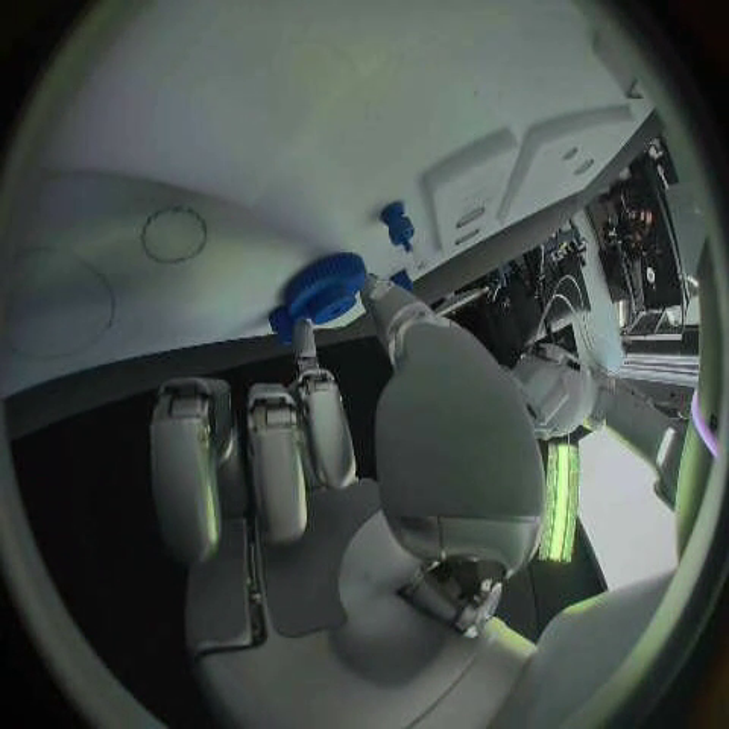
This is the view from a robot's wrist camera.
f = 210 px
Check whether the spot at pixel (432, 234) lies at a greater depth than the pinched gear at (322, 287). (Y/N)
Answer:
Y
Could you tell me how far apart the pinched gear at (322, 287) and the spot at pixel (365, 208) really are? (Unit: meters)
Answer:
~0.051 m
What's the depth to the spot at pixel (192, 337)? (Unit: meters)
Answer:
~0.111 m
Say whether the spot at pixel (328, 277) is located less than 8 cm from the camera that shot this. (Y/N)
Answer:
N
